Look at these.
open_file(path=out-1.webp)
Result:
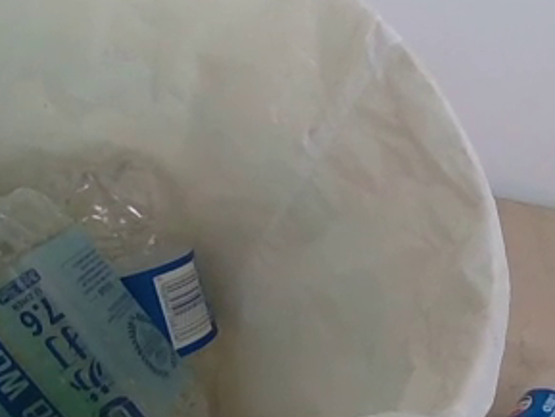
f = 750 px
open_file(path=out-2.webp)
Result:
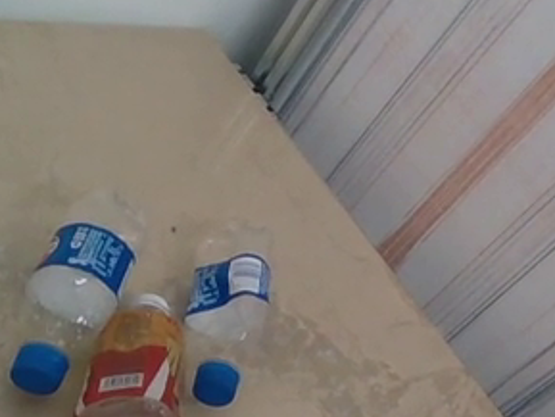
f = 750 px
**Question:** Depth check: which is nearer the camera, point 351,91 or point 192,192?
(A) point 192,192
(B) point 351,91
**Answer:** (A) point 192,192

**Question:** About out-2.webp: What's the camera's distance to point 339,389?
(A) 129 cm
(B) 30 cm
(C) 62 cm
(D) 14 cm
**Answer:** (C) 62 cm

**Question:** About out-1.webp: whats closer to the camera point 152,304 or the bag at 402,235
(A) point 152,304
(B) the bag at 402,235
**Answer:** (B) the bag at 402,235

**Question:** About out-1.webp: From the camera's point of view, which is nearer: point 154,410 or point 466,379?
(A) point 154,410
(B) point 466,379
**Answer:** (B) point 466,379

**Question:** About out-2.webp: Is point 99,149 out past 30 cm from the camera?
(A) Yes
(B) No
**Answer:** (A) Yes

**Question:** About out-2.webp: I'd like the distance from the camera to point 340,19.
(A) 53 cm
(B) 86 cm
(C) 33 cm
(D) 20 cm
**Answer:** (B) 86 cm

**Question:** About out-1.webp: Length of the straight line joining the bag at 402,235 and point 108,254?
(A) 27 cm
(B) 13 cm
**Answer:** (B) 13 cm

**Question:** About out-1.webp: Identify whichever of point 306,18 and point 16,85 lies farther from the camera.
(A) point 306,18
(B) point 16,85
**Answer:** (B) point 16,85

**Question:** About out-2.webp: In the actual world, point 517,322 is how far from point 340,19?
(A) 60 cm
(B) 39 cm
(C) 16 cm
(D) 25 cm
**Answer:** (B) 39 cm

